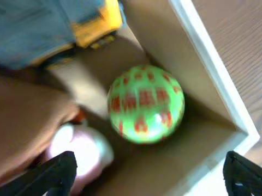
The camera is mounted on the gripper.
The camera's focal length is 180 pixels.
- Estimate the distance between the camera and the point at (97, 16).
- 5.2 inches.
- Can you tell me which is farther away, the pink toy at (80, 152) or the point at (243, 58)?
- The point at (243, 58).
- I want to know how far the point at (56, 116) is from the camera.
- 5.3 inches.
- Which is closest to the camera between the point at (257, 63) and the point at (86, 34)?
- The point at (86, 34).
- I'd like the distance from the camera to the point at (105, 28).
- 5.7 inches.
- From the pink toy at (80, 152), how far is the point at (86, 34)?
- 3.6 inches.
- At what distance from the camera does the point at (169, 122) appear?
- 5.0 inches.
